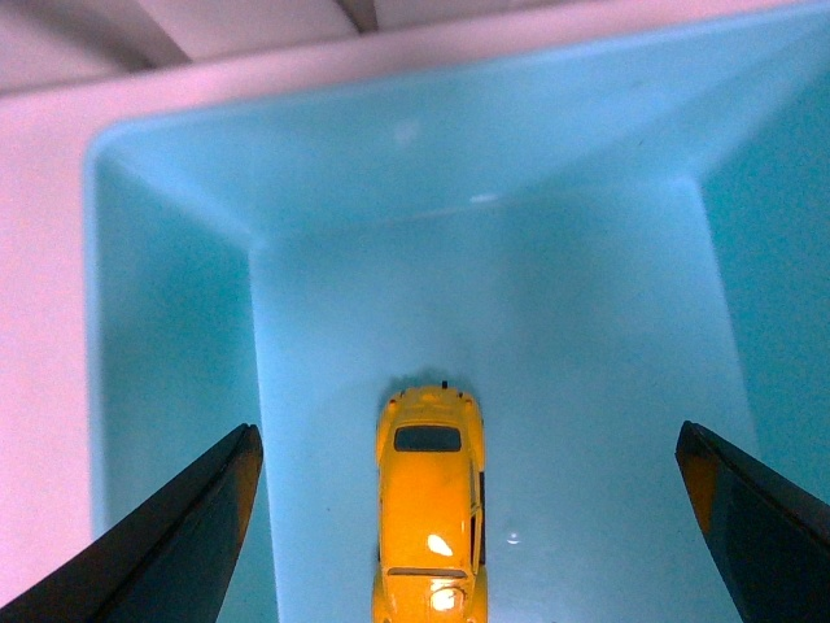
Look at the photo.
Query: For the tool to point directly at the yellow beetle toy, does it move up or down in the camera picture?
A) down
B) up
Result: A)
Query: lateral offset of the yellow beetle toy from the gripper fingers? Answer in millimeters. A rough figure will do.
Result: left 3mm
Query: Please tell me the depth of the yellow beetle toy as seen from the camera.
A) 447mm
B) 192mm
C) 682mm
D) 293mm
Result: B)
